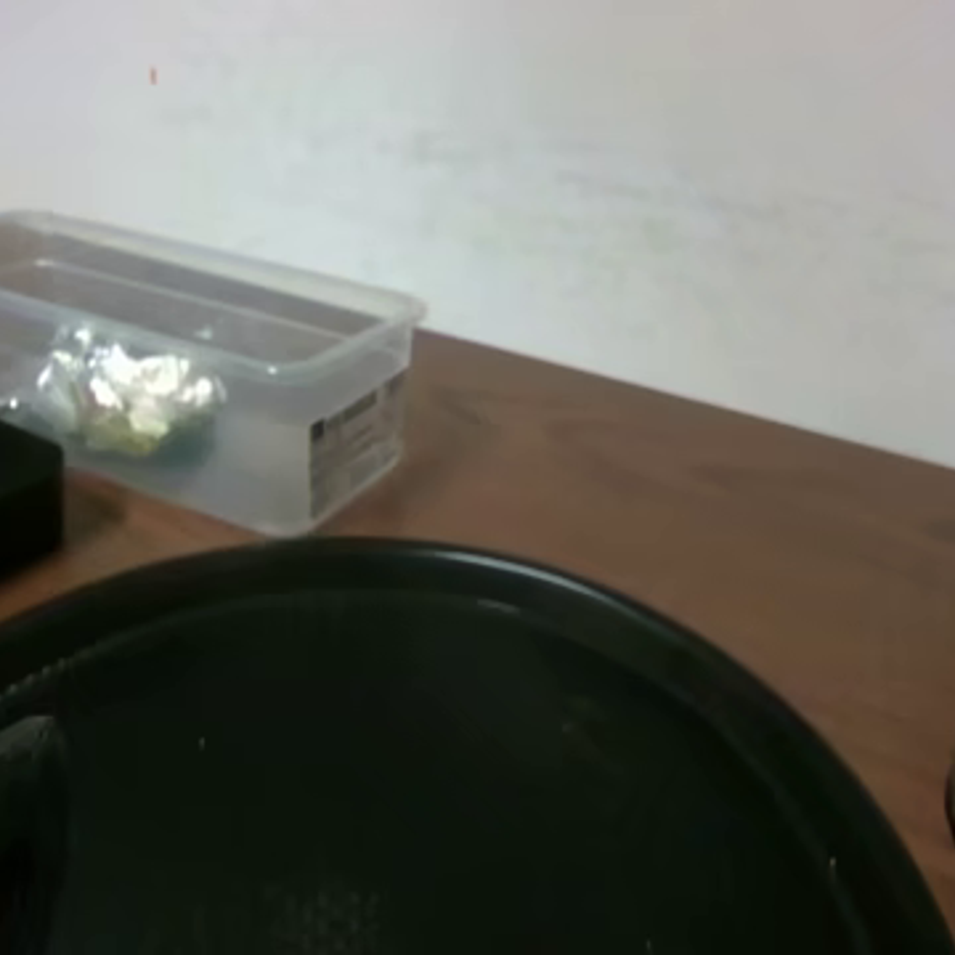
What is the Euclidean distance from the gripper fingertips to the round tray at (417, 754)? (in centimeters) Leave out the unit. 23.8
